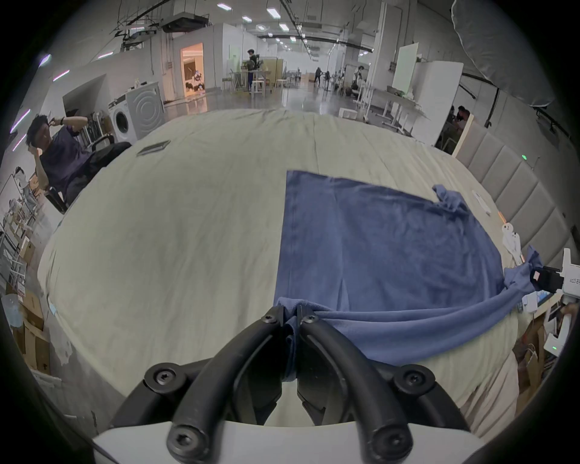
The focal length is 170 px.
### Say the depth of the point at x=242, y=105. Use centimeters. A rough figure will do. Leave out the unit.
296

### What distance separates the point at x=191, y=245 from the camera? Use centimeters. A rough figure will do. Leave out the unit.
24

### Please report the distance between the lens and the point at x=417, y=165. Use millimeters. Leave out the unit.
512

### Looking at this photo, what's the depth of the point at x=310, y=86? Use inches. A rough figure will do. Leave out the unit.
189

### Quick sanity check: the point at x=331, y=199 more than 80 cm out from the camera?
No

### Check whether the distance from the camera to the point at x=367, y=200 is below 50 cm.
Yes

